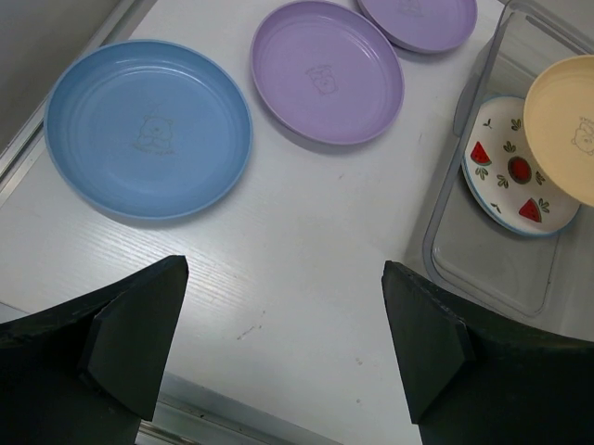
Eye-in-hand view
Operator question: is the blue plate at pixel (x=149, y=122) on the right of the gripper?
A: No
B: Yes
A
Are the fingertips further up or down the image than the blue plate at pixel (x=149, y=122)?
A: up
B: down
B
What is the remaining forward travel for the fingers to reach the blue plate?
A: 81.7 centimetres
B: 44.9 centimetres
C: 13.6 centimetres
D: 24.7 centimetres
D
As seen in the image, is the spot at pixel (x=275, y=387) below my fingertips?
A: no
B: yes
B
